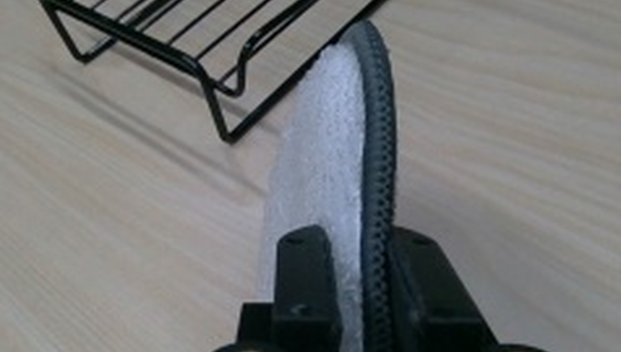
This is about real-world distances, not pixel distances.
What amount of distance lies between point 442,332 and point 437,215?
0.472 feet

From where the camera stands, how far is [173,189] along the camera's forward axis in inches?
9.27

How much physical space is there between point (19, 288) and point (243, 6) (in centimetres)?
17.9

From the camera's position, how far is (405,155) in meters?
0.23

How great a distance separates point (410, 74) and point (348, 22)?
48 millimetres

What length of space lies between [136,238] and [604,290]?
0.17 meters

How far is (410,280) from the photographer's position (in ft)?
0.27

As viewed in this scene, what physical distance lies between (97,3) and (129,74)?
6.7 centimetres

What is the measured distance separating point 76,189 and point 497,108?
181mm

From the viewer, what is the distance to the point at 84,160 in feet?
0.83

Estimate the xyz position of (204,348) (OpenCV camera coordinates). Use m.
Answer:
(-0.036, 0.059, 0.189)

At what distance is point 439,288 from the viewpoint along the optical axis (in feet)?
0.26

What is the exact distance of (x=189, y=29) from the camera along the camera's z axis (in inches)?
11.81

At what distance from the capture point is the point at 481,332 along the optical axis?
0.236 feet

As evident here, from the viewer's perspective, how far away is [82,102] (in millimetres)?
276

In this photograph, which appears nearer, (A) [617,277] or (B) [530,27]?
(A) [617,277]

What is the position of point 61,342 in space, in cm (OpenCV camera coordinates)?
(-9.0, 6.0, 19.7)

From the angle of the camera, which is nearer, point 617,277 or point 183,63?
point 617,277

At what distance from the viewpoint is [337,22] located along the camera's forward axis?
0.947 ft

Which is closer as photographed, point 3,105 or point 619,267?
point 619,267

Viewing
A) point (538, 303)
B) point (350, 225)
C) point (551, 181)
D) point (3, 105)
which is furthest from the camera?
point (3, 105)

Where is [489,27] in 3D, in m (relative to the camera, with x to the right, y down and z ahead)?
(0.084, -0.069, 0.275)

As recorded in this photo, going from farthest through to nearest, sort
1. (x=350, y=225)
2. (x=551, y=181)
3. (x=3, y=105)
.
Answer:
(x=3, y=105)
(x=551, y=181)
(x=350, y=225)
